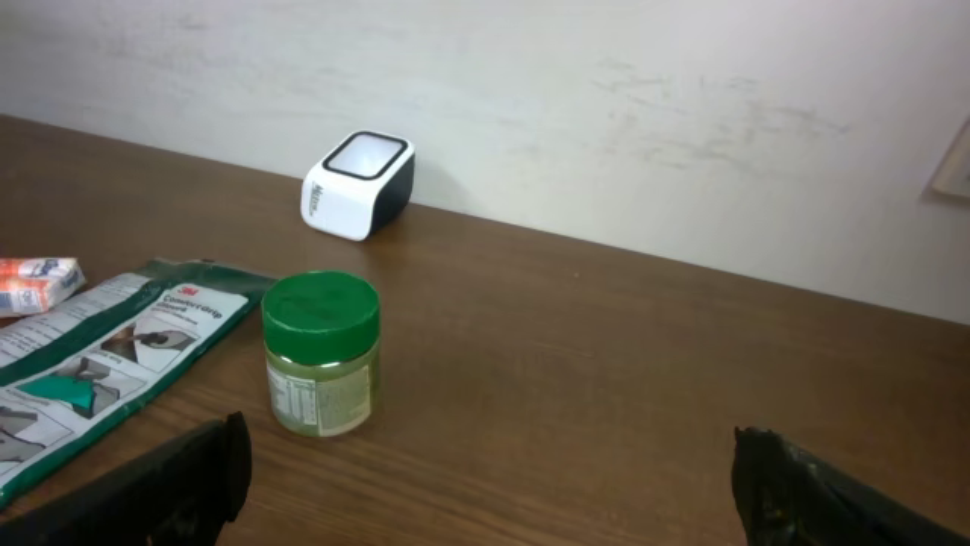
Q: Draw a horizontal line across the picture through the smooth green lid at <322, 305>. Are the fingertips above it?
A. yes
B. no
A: B
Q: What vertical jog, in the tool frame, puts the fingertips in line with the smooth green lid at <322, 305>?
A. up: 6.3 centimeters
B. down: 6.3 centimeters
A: B
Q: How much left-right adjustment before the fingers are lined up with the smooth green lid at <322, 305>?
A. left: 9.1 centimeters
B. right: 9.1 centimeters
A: A
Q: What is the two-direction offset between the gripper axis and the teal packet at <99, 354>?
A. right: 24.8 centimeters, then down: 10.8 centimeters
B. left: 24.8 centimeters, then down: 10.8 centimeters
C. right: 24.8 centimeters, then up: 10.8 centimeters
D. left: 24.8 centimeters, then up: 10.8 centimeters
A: B
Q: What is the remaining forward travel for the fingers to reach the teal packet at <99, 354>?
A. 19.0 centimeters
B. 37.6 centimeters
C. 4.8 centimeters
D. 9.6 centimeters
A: A
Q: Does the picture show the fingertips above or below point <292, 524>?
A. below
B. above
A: B
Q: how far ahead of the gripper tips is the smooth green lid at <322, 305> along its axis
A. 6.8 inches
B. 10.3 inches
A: A
